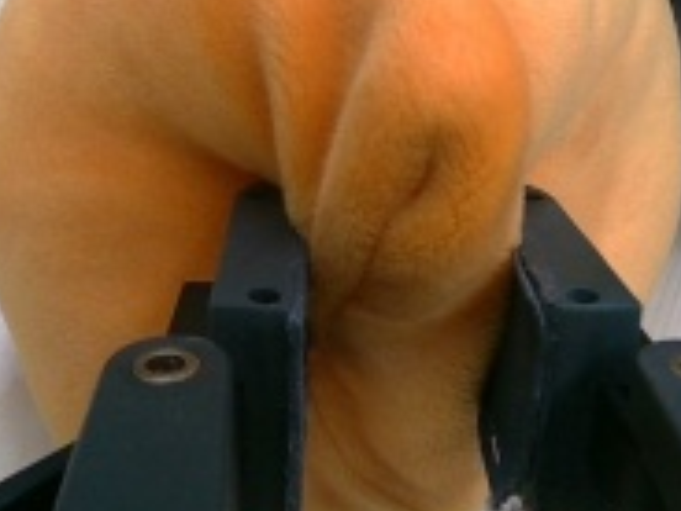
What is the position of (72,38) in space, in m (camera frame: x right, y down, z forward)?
(-0.031, -0.025, 0.089)

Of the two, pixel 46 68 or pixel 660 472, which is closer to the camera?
pixel 660 472

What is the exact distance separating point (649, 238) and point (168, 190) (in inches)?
2.98

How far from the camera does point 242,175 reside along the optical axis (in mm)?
96

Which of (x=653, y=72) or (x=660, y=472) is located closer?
(x=660, y=472)

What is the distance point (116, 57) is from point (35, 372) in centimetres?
5.4

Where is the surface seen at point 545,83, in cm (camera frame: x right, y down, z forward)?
(2.2, -1.8, 8.4)

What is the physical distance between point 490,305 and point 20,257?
0.197 feet

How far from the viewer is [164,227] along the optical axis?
0.10m

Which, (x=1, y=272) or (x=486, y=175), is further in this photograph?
(x=1, y=272)

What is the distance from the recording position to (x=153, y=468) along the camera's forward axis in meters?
0.06

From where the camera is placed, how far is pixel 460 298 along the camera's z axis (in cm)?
8.6

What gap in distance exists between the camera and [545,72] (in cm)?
8.4

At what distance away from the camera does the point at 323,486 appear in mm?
102

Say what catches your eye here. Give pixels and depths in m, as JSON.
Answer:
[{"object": "orange plush", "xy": [405, 220], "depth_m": 0.080}]

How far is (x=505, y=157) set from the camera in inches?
3.11

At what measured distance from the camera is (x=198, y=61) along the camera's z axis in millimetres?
83
